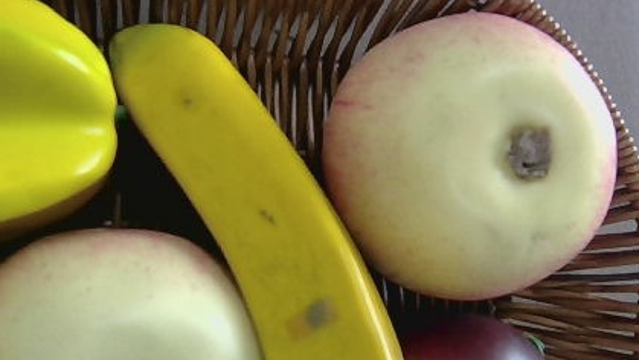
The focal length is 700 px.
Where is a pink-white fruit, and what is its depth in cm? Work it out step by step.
Location: (470, 145)
Edges: (408, 29), (533, 280)
Span in pixels = √((533 − 408)² + (280 − 29)²) = 280 px
Actual span ≈ 7.5 cm
Distance from the camera = focal length × actual span / span in pixels = 700 × 7.5 / 280 = 18.8 cm
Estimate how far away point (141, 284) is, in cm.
15.5
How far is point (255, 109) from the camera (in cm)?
18.1
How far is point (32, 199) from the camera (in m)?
0.157
